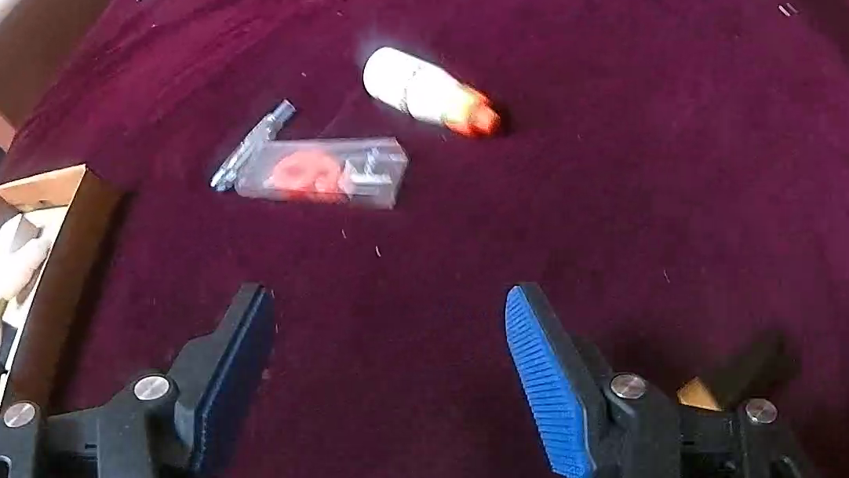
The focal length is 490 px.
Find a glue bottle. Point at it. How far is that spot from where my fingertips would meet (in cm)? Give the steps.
Where the fingertips would meet: pixel (391, 301), depth ≈ 12.9 cm
Glue bottle: pixel (397, 78), depth ≈ 22.5 cm
Ahead = object depth − fingertip depth = 22.5 − 12.9 = 9.6 cm
Right of the fingertips ≈ 0.4 cm
Down from the fingertips ≈ -7.9 cm
Straight-line distance = √(ahead² + right² + down²) = √(9.6² + 0.4² + (-7.9)²) = 12.4 cm
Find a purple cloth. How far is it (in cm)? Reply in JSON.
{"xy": [741, 142], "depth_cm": 15.7}
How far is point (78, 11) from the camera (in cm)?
135.9
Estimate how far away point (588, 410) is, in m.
0.068
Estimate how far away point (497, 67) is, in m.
0.236
